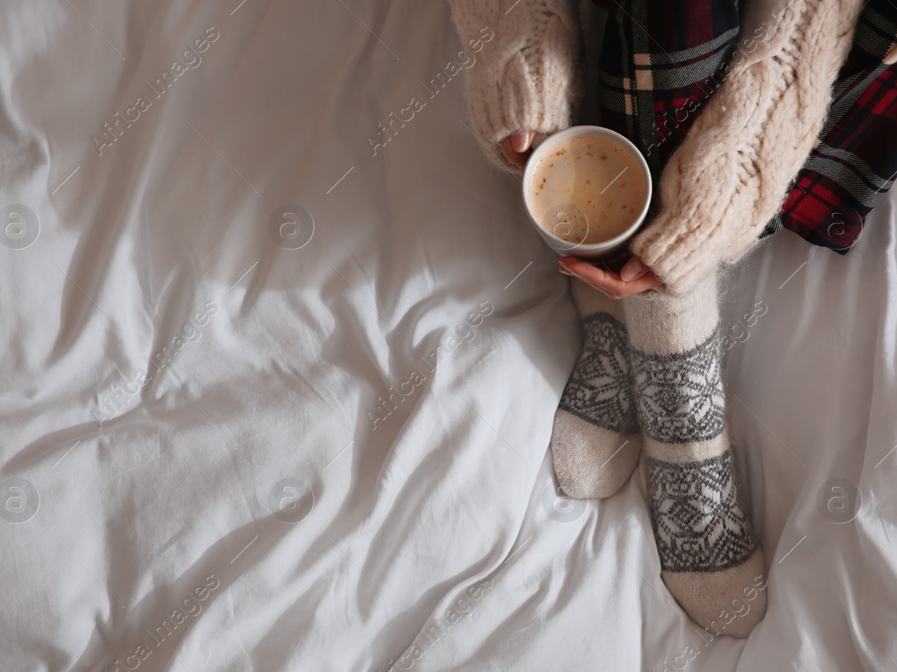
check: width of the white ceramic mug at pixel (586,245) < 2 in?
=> no
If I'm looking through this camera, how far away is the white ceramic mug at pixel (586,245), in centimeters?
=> It's roughly 54.9 cm from the lens.
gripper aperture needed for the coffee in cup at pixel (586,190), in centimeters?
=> Looks like 8.9 cm.
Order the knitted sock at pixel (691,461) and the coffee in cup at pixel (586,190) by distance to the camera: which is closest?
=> The coffee in cup.
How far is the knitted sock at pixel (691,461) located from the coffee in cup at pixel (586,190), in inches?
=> 10.4 in
